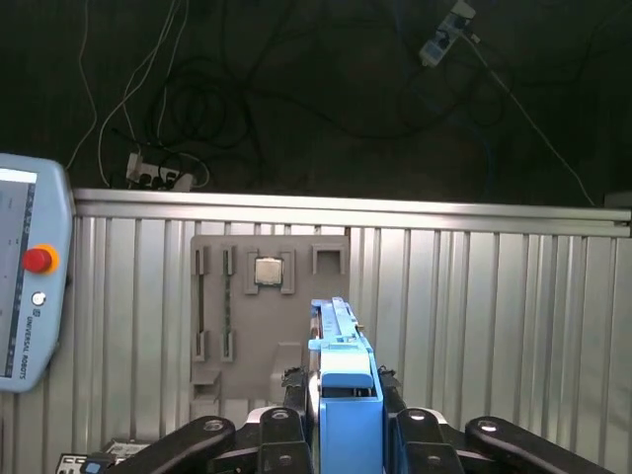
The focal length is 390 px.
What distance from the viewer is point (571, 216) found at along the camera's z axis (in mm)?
515

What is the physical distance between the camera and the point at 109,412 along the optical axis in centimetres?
52.1

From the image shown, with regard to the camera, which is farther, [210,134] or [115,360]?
[210,134]

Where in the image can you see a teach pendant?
(30, 286)

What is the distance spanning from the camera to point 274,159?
132.6 centimetres

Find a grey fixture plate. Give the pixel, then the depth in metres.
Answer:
[238, 356], 0.510 metres

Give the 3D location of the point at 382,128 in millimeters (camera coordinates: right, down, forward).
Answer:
(226, -383, 1321)

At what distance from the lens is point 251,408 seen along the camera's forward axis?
517 mm

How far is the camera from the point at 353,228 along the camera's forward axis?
0.516 m

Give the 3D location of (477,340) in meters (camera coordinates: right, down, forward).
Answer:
(0.215, 0.131, 0.518)

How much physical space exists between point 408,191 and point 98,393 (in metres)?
1.084

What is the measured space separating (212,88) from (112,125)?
374 mm

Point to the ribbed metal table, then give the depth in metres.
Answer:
[474, 307], 0.517 metres

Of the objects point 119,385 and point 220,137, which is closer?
point 119,385

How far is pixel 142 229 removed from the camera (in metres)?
0.513

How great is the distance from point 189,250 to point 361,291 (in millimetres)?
234

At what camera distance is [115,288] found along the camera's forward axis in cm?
51.6

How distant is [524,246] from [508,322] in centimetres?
10.4

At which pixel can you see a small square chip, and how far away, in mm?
(269, 272), 496 mm

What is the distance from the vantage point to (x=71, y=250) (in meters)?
0.512
